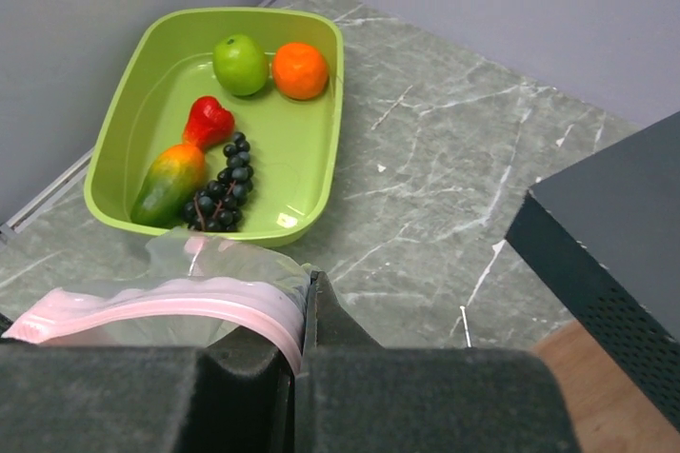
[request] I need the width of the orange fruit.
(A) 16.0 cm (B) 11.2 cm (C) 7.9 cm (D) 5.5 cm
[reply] C
